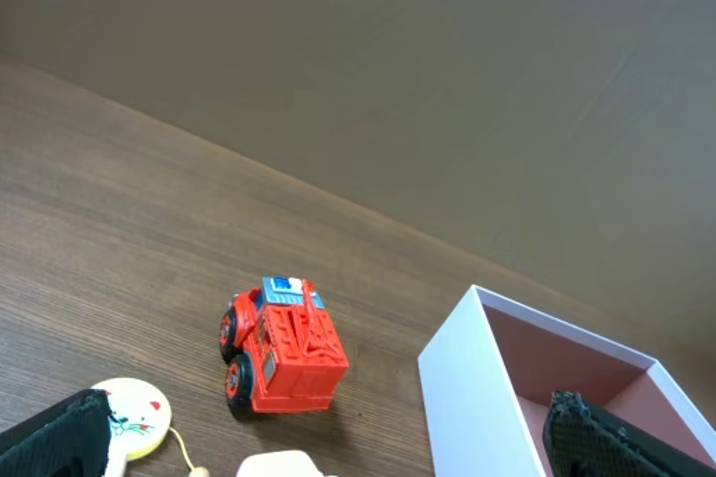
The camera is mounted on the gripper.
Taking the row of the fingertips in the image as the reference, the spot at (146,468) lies below it.
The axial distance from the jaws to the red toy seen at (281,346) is 0.137 metres.
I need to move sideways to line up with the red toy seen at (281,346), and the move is 0.028 metres left.
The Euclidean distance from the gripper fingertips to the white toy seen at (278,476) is 0.148 metres.
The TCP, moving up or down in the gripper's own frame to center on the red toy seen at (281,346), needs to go 0.089 metres down.
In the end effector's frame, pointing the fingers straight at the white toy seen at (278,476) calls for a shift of 0.025 metres left and 0.123 metres down.
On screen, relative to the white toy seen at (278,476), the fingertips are higher.
